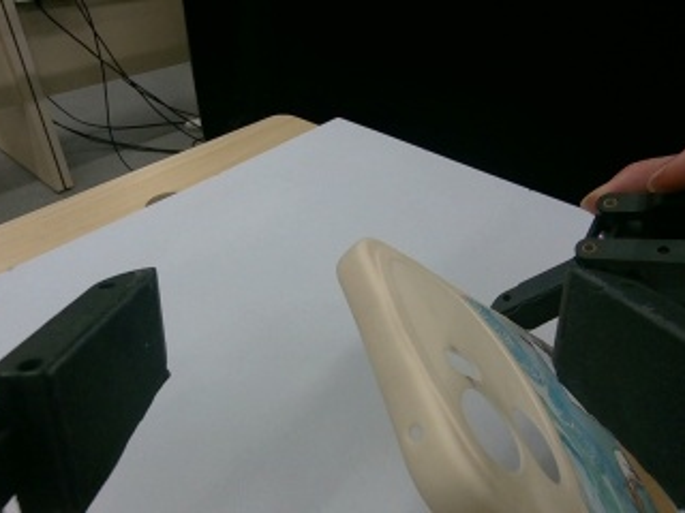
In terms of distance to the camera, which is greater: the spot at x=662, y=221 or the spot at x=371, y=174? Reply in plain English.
The spot at x=371, y=174 is the more distant one.
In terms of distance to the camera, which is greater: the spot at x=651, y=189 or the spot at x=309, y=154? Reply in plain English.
The spot at x=309, y=154 is the more distant one.
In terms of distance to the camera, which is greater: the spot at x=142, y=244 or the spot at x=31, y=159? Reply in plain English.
The spot at x=31, y=159 is the more distant one.
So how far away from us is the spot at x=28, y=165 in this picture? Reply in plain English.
It's roughly 166.7 centimetres from the lens.
